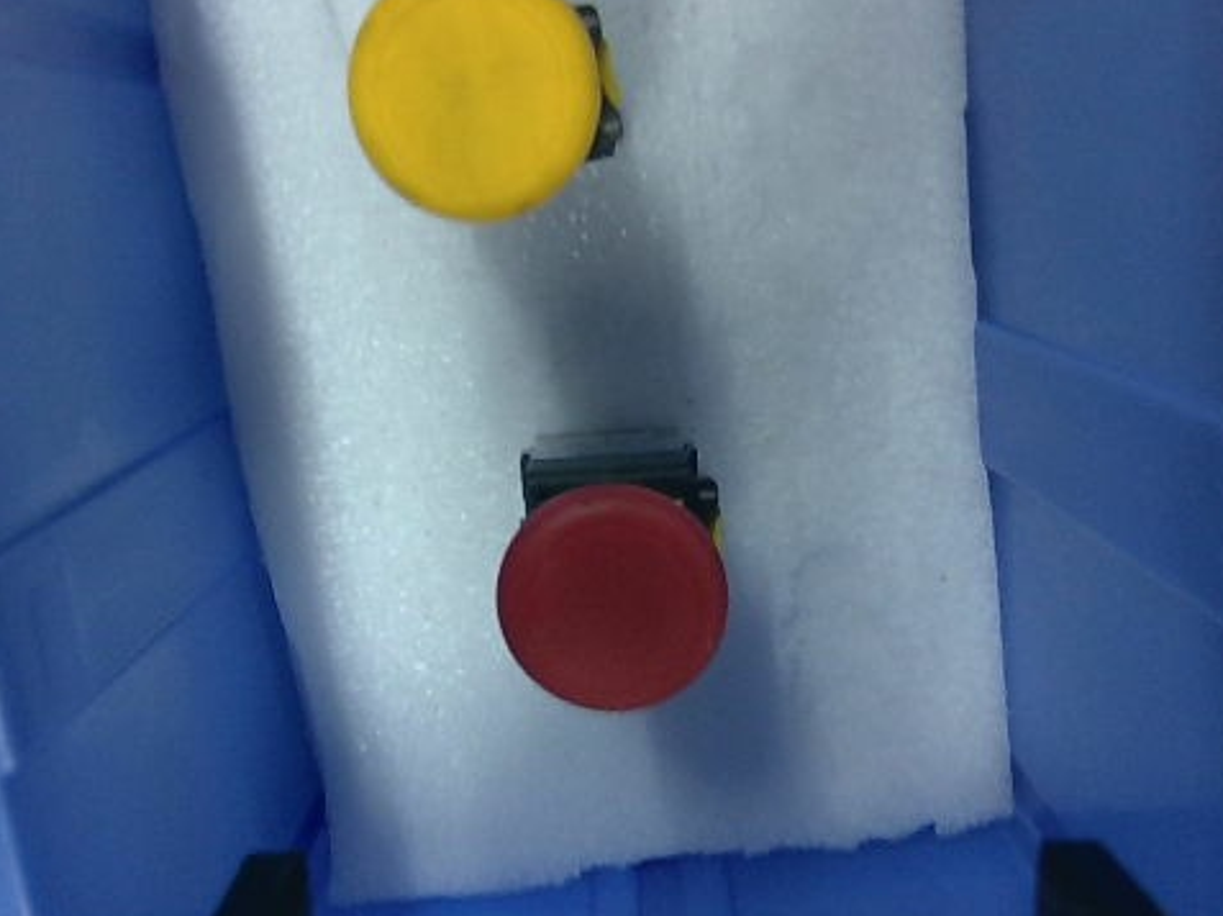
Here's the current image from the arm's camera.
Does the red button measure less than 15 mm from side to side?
no

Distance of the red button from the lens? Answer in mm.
193 mm

